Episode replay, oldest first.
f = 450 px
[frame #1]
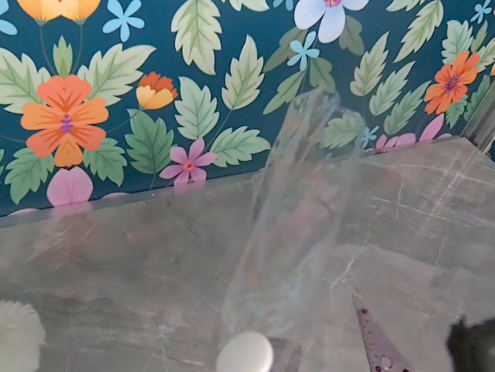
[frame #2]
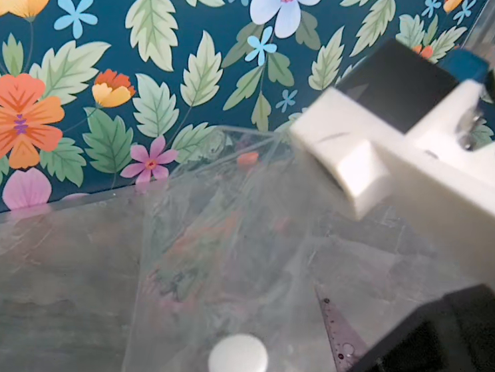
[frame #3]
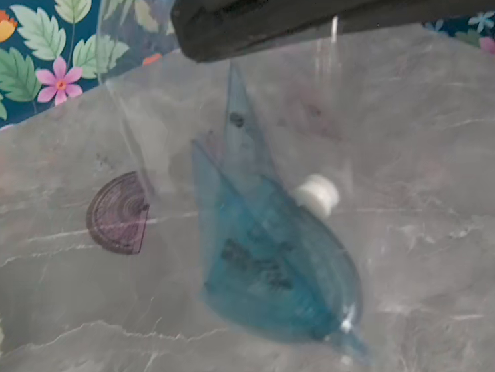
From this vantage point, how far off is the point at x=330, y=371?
approximately 29.6 centimeters

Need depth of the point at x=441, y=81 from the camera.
approximately 52.9 centimeters

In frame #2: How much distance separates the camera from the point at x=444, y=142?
approximately 12.1 centimeters

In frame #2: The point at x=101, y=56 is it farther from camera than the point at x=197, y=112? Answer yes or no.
no

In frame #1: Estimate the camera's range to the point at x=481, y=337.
approximately 7.6 centimeters

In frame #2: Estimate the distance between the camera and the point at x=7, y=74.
approximately 33.6 centimeters

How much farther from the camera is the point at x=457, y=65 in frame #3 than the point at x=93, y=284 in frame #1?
19.5 centimeters

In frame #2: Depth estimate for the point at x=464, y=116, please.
approximately 12.4 centimeters

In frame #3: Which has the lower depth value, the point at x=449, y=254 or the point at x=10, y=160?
the point at x=449, y=254

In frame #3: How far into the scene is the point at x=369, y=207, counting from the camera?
approximately 39.7 centimeters

